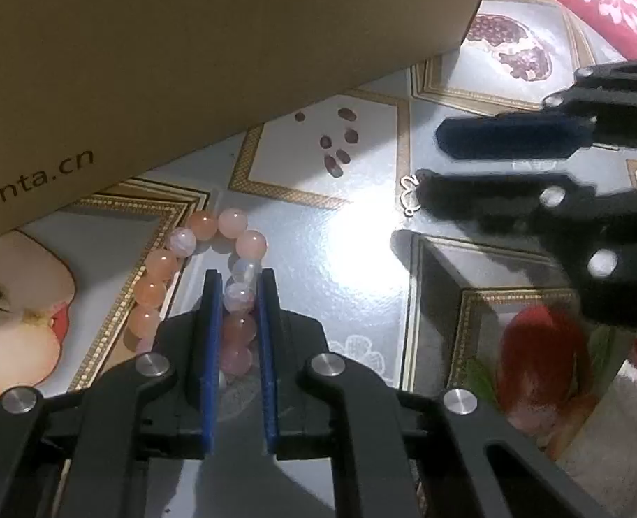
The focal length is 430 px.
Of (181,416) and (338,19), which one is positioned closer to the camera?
(181,416)

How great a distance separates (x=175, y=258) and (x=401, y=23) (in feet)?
0.44

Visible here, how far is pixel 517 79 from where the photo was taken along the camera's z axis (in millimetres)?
212

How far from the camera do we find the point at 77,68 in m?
0.09

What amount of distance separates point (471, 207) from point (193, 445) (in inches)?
4.07

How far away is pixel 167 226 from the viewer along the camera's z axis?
0.453ft

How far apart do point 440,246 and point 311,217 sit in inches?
1.93

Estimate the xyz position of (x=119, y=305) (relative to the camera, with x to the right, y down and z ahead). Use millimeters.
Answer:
(-61, 16, 123)

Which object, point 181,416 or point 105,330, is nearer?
point 181,416

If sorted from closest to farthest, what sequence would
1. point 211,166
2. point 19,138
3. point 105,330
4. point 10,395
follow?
1. point 10,395
2. point 19,138
3. point 105,330
4. point 211,166

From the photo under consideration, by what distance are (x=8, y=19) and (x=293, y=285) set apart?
0.11 m

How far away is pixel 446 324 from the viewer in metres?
0.14

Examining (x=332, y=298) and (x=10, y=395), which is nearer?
(x=10, y=395)

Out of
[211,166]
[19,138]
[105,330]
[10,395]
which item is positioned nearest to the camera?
[10,395]

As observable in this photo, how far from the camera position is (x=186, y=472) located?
0.349ft

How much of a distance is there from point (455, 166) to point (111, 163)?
0.14 meters

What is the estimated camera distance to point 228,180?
0.15 metres

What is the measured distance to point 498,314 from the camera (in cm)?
14.6

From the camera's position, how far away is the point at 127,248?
132 mm

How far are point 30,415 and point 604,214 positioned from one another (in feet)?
0.44

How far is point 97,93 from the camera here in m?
0.10

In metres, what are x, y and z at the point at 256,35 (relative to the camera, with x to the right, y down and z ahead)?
(-0.018, -0.069, 0.120)

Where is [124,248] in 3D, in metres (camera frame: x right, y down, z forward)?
(-0.063, -0.002, 0.131)
